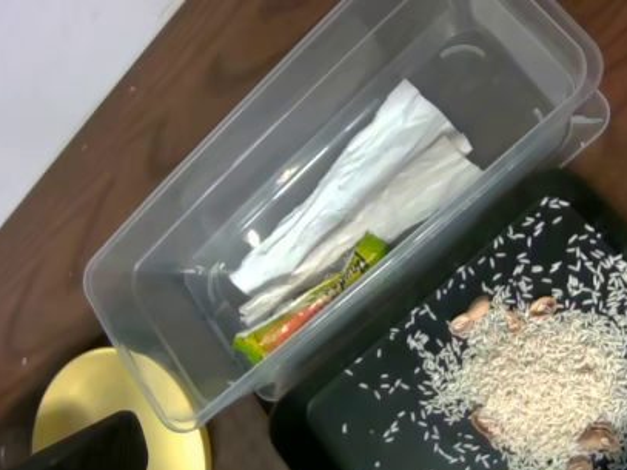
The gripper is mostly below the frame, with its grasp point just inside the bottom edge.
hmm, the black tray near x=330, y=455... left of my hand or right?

Left, as far as I can tell.

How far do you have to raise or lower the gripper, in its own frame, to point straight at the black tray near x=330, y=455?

Go 20.8 cm down.

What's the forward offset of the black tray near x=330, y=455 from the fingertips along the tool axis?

It's 21.3 cm.

